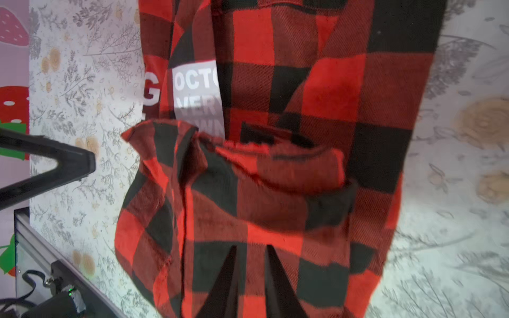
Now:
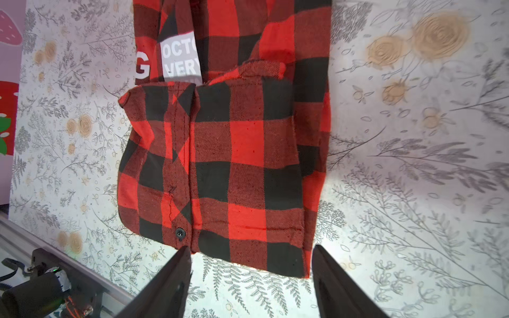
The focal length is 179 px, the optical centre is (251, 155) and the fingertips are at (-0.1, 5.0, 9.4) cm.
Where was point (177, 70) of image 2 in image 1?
[192, 106]
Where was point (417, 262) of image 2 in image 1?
out of view
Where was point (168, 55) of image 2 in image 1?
[182, 86]
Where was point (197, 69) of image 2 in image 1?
[218, 108]
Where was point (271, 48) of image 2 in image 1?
[321, 96]
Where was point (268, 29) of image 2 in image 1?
[319, 67]
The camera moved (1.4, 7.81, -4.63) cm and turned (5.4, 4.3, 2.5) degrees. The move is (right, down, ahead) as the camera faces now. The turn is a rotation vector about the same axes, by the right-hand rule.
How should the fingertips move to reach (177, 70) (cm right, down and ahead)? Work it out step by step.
Same point in image 1: (192, 106)
Lens distortion: small
Without the rotation = (192, 106) rotated by (-5.4, -4.3, -2.5) degrees = (176, 126)
Shift in y = 126 − 70 = 56 px
Pixels from centre = 126 − 155 = -29 px
Depth = (focal length × move down − pixels from centre × move ahead) ÷ shift = (179 × 7.81 − (-29) × (-4.63)) ÷ 56 = (1397.99 − 134.27) ÷ 56 = 1263.72 ÷ 56 = 22.6 cm
Right of the camera ≈ -9.4 cm
Down from the camera ≈ -10.1 cm
From the fingertips = (right, down, depth) − fingertips = (-9.4, -10.1, 22.6) − (-0.1, 5.0, 9.4) = (-9.3, -15.1, 13.2) cm
Would the fingertips close on that exact spot? no
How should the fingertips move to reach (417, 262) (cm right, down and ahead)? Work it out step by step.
Same point in image 1: out of view, so can't triangulate
Depth ≈ 16.2 cm
Right of the camera ≈ 15.2 cm
Down from the camera ≈ 9.2 cm
From the fingertips = (right, down, depth) − fingertips = (15.2, 9.2, 16.2) − (-0.1, 5.0, 9.4) = (15.3, 4.2, 6.8) cm
Would the fingertips close on that exact spot? no
